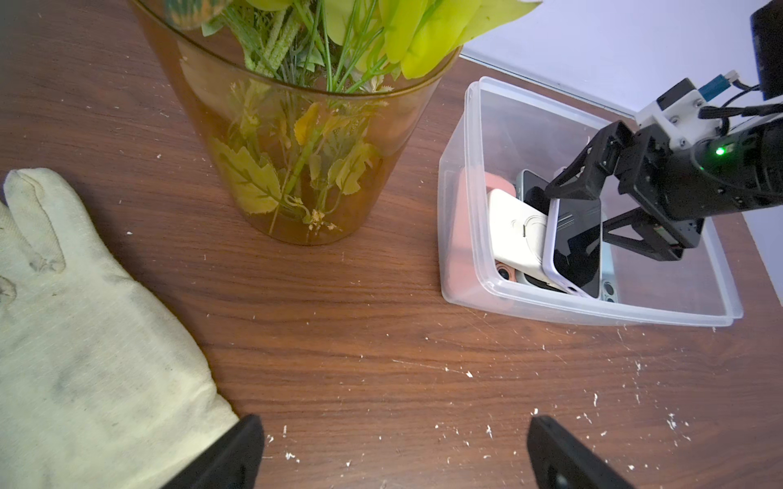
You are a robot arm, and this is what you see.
> Work out how far left or right the glove at [84, 338] is from the claw.
(a) left by 20.6 cm
(b) right by 20.6 cm
(a)
> What move in the gripper's own frame would carry the fingertips to the vase at [297, 148]?
(a) right by 4.7 cm, down by 7.3 cm and forward by 8.4 cm
(b) left by 4.7 cm, up by 7.3 cm and forward by 8.4 cm
(c) right by 4.7 cm, up by 7.3 cm and forward by 8.4 cm
(d) left by 4.7 cm, down by 7.3 cm and forward by 8.4 cm
(b)
> Is the matt pink case at [500, 183] on the left or right of the gripper as seen in the photo?
(a) right
(b) left
(a)
> Which is nearer the fingertip pads, the phone at [578, 250] or the smooth cream case at [517, 233]?
(a) the smooth cream case
(b) the phone
(a)
> The glove at [84, 338]: how far in front of the fingers, along the direction the hand points?
(a) 16.0 cm
(b) 31.9 cm
(c) 8.0 cm
(c)
> Which direction, up or down in its own view, must the hand go to point right at the matt pink case at [500, 183]?
(a) up
(b) down
(a)
